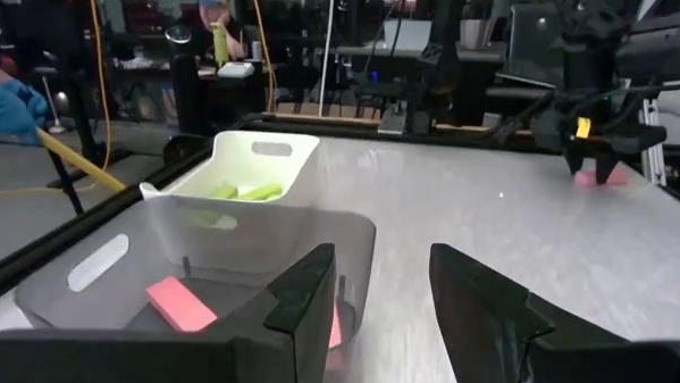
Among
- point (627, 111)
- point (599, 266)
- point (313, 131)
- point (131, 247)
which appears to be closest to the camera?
point (131, 247)

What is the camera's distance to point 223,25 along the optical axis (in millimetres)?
2358

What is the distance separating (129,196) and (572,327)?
50.8cm

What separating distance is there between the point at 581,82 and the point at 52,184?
130.69 inches

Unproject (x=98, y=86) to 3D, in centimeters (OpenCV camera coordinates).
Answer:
(-166.6, -71.9, 251.3)

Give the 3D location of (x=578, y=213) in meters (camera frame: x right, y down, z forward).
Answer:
(0.310, 0.028, 0.476)

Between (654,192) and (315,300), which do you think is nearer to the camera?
(315,300)

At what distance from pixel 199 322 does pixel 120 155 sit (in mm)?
3683

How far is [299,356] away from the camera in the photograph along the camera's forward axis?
0.208 feet

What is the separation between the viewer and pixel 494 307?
0.07 meters

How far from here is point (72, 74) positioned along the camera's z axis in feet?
7.72

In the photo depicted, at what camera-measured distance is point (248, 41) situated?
8.385 ft

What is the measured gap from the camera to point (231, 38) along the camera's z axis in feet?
7.86

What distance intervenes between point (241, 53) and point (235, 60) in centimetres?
9.2

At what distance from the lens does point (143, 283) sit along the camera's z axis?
1.002 ft

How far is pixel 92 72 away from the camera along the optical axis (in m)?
2.41

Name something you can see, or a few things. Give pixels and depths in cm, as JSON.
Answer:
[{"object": "pink block", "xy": [619, 177], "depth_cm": 58.1}]

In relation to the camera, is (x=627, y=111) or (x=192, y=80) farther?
(x=192, y=80)
